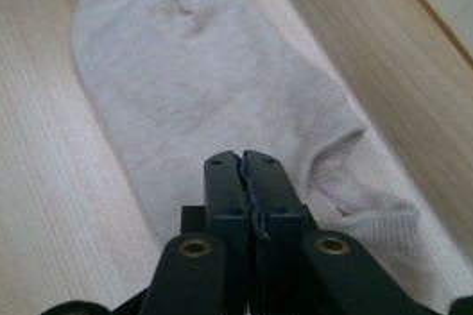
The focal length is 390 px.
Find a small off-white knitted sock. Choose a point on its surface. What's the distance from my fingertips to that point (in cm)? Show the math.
Where the fingertips would meet: pixel (235, 185), depth: about 11.2 cm
Small off-white knitted sock: pixel (201, 86), depth: about 15.9 cm
Forward = object depth - fingertip depth = 15.9 - 11.2 = 4.7 cm
Right of the fingertips: about -1.0 cm
Down from the fingertips: about -3.7 cm
Distance = sqrt(forward^2 + right^2 + down^2) = sqrt(4.7^2 + (-1.0)^2 + (-3.7)^2) = 6.1 cm
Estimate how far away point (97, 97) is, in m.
0.164
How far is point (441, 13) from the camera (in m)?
0.149
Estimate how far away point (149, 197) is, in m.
0.151
